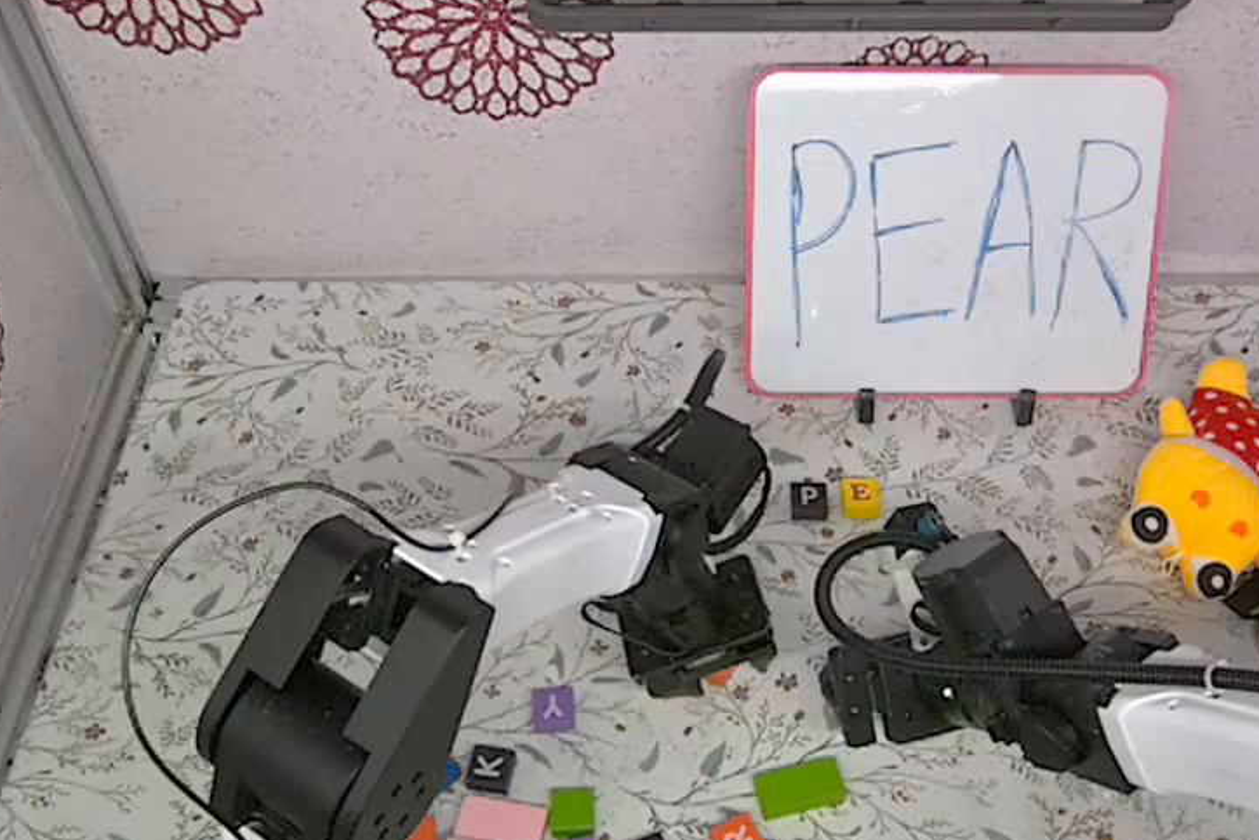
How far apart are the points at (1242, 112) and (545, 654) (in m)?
0.770
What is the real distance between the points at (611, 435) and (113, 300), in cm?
52.0
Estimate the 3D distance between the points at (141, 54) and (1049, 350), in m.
0.805
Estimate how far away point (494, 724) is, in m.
0.953
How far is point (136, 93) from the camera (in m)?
1.111
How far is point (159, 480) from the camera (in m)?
1.099
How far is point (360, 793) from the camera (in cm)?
53.2
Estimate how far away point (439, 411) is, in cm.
114.4
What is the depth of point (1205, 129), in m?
1.156
